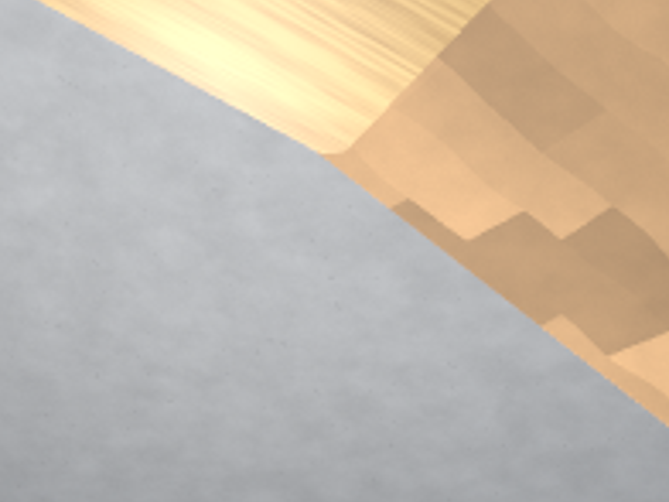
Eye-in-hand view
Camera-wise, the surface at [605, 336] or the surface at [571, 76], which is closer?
surface at [571, 76]
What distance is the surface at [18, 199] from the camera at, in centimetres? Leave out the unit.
166.9
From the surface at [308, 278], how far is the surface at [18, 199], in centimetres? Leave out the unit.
35.4
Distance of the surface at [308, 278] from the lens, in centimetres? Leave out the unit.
171.8
